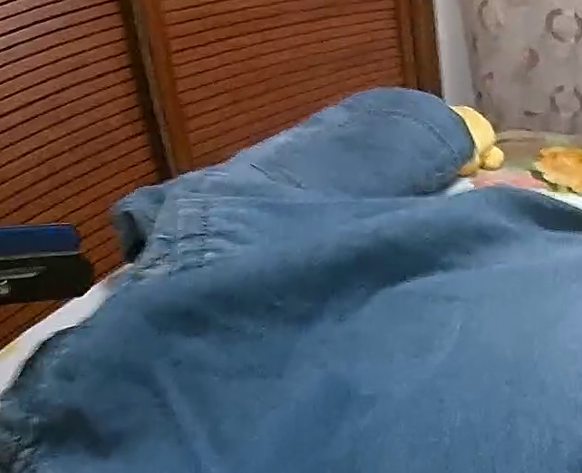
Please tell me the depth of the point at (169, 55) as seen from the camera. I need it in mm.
930mm.
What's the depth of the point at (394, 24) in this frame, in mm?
1299mm.
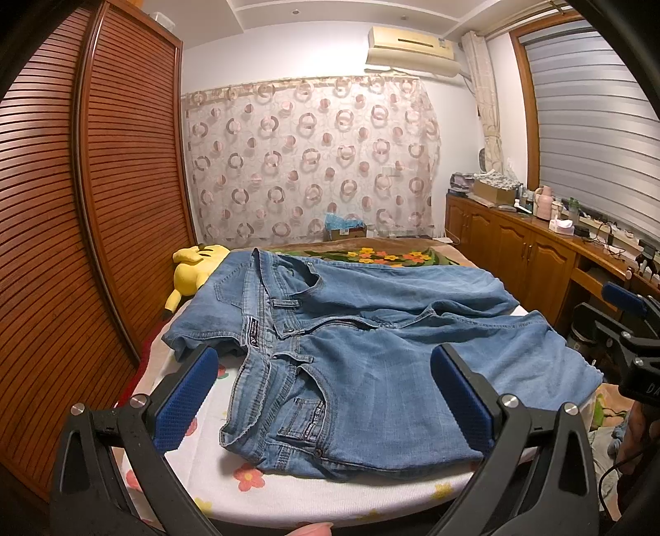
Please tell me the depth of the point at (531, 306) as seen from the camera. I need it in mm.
1150mm.
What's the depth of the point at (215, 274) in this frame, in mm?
459mm.
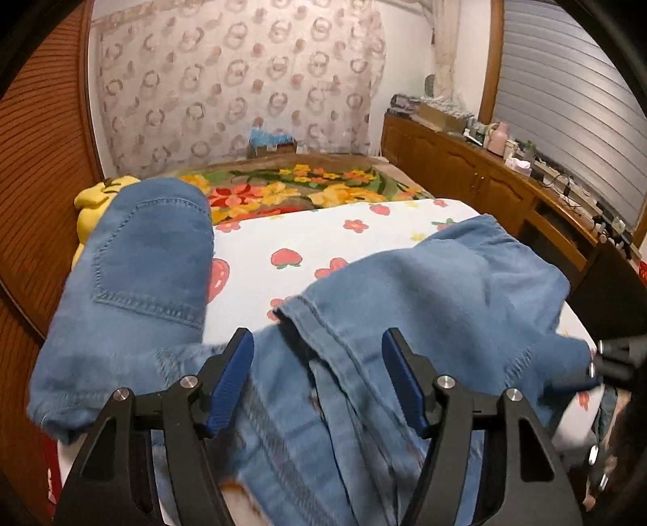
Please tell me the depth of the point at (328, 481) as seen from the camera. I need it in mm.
95mm.
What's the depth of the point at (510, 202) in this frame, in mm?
1011mm.
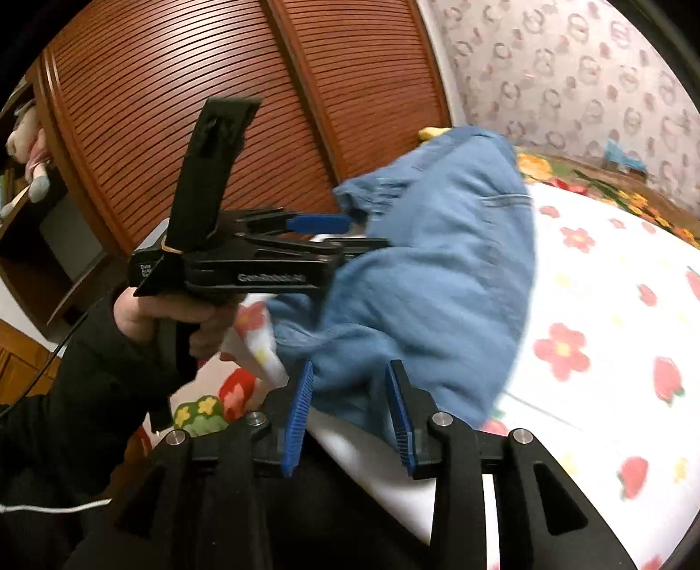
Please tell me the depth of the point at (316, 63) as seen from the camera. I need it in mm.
639mm.
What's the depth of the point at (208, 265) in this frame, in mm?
131mm.
